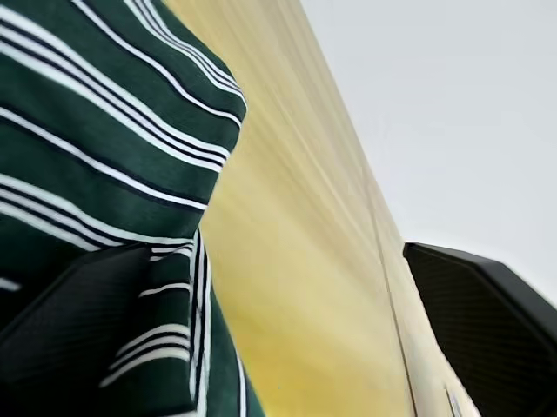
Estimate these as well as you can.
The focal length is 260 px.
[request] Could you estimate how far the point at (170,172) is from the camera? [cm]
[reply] Roughly 10.9 centimeters.
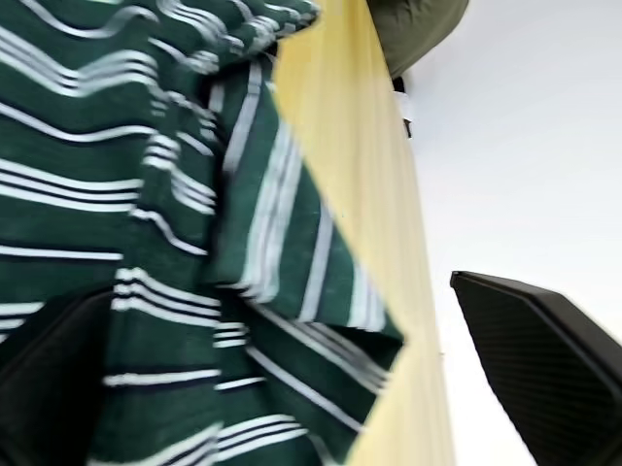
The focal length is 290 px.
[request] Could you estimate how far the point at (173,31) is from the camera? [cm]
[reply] Roughly 13.7 centimeters.
